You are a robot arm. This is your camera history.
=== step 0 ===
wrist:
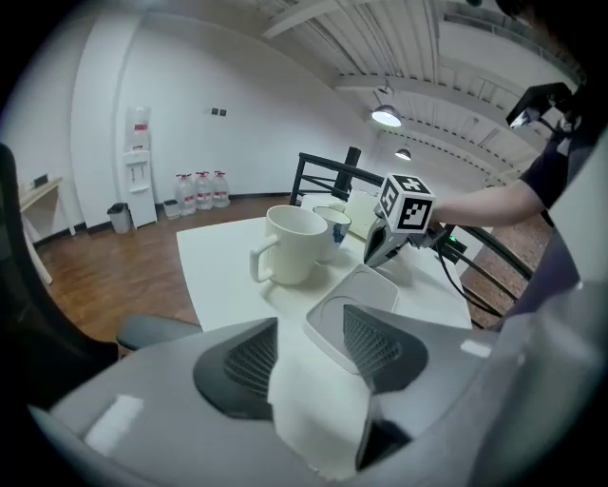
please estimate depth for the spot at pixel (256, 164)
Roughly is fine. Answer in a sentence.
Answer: The camera is 1913 mm from the spot at pixel (256, 164).
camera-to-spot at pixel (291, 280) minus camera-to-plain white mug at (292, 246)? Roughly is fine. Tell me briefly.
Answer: Just about 32 mm.
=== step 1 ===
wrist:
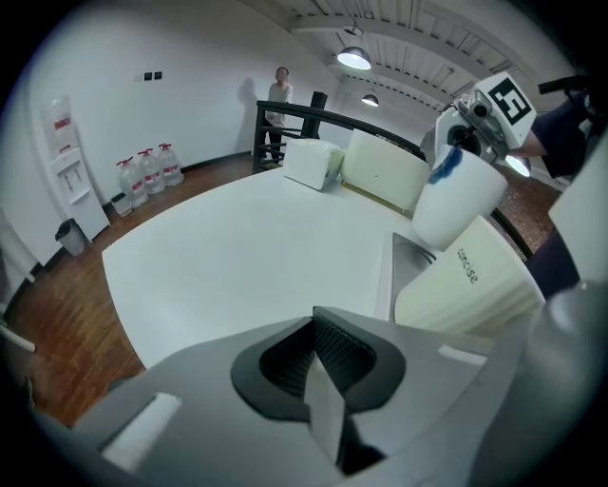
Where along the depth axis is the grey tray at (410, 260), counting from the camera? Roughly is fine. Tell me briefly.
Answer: Looks like 169 mm.
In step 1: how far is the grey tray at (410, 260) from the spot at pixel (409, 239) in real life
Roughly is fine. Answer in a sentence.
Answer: My estimate is 91 mm.
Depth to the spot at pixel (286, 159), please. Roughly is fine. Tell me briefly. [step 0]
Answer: 2180 mm or so.
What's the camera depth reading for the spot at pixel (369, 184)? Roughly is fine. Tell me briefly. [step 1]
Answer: Close to 293 mm.
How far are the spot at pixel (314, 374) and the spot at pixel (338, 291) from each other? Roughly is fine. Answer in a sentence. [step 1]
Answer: I get 75 mm.
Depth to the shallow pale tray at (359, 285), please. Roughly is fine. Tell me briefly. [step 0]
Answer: Roughly 221 mm.
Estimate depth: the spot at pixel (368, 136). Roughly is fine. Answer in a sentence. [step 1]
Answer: It's about 235 mm away.
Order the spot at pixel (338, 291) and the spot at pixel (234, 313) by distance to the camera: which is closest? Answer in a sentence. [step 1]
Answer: It looks like the spot at pixel (234, 313) is nearer.
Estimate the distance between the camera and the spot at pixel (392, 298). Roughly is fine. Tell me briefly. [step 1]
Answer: Depth: 121 mm.
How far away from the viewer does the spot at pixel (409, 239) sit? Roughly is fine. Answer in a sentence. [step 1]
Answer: Its depth is about 237 mm.
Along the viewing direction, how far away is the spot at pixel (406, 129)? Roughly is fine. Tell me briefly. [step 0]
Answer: 2545 mm from the camera.
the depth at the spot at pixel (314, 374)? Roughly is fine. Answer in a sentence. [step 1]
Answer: I'd say 92 mm.
